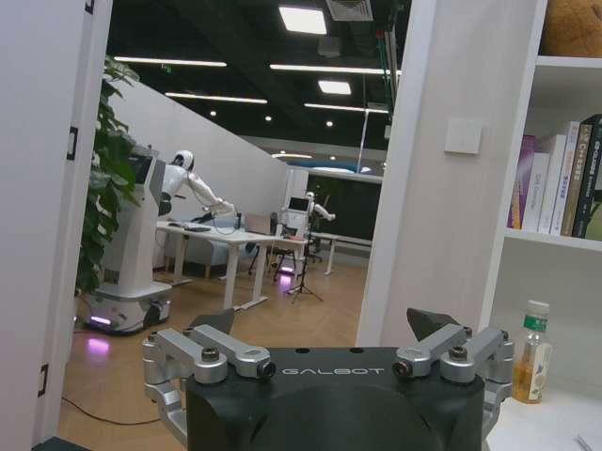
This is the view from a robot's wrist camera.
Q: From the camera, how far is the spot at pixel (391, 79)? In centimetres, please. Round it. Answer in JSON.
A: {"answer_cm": 554}
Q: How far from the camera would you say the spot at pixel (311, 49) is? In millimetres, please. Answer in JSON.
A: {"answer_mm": 6126}
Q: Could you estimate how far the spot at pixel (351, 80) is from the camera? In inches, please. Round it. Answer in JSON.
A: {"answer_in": 263}
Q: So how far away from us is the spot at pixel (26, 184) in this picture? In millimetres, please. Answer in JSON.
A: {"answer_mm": 1211}
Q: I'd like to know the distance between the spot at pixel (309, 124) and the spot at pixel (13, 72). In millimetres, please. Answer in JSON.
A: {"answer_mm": 5921}
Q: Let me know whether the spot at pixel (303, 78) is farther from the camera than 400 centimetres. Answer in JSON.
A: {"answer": true}
